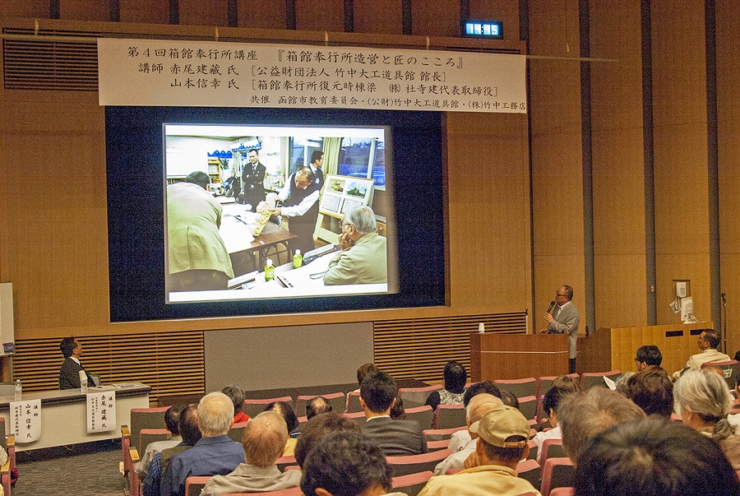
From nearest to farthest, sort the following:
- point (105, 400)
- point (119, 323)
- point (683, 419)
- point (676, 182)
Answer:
1. point (683, 419)
2. point (105, 400)
3. point (119, 323)
4. point (676, 182)

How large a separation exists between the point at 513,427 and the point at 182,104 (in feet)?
19.4

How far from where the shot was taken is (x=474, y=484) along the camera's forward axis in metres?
1.86

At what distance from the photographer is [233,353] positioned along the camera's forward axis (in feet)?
28.6

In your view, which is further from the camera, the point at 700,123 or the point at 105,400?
the point at 700,123

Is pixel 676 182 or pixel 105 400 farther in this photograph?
pixel 676 182

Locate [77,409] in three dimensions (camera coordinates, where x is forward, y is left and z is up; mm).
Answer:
(6402, 2587, -1426)

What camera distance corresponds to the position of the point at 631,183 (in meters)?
10.1

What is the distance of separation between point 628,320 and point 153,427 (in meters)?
6.86

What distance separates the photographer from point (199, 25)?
882 cm

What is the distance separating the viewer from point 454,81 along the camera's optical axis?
311 inches

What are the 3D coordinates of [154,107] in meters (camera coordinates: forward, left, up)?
(8.57, 2.56, 1.67)

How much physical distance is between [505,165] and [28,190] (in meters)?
5.95

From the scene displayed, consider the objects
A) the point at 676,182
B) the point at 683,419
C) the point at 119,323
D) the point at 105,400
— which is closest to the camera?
the point at 683,419

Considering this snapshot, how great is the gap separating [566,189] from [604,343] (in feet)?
8.59

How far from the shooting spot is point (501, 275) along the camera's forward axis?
977cm

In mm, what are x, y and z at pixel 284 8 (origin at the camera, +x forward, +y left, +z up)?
(9188, 1091, 3039)

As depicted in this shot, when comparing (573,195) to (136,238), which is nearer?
(136,238)

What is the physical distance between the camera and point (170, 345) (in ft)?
28.0

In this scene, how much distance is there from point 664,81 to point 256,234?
5945 millimetres

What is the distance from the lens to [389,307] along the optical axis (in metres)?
9.54

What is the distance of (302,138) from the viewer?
29.5ft

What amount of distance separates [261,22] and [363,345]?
4.28 meters
